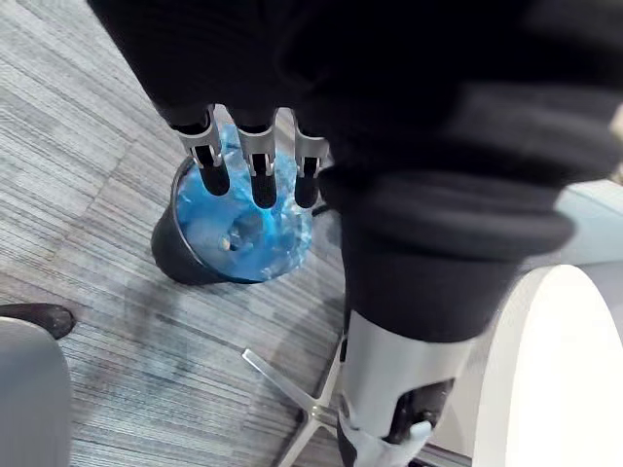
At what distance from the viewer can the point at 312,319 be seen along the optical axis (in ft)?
2.454

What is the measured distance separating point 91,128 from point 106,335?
0.365 m

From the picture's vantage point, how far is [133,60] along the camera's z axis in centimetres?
6.9

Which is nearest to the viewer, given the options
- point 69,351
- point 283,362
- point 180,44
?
point 180,44

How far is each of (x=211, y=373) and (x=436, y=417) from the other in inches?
23.87

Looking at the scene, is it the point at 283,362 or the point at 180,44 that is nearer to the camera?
the point at 180,44

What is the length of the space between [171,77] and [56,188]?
0.582m

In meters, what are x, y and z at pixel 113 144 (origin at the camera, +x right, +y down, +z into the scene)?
(-0.378, -0.181, 0.542)

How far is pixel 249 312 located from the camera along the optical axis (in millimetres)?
657

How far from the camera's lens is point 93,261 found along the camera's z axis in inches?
19.99

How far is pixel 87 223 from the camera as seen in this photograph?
50.8 cm

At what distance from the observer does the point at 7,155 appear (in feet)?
1.503

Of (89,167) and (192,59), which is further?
(89,167)

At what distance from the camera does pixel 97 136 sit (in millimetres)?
531

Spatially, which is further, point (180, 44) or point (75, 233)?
point (75, 233)

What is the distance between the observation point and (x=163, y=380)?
1.783ft

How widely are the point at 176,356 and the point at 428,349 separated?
1.992ft

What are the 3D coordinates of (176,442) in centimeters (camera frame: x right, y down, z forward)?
(-26.2, 36.7, 54.2)

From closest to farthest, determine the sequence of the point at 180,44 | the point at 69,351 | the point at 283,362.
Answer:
the point at 180,44 → the point at 69,351 → the point at 283,362

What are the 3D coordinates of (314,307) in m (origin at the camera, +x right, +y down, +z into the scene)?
(-0.011, 0.168, 0.758)

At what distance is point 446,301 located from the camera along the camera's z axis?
6.1 cm

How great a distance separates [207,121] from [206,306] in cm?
55.4

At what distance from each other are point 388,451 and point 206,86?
4.53 inches
